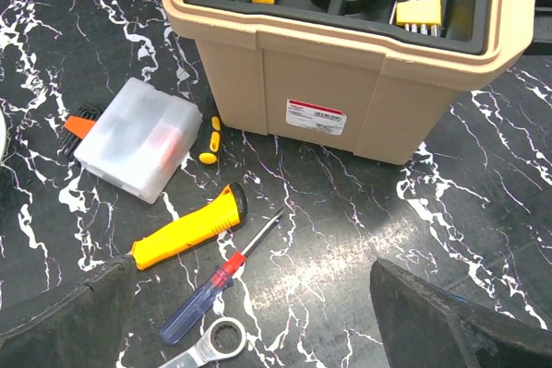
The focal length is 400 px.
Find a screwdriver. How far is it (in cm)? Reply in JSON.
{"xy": [198, 302], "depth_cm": 35.9}
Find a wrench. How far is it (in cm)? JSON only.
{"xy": [206, 352], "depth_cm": 34.8}
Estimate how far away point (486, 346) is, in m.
0.07
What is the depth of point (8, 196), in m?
0.42
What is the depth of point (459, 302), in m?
0.10
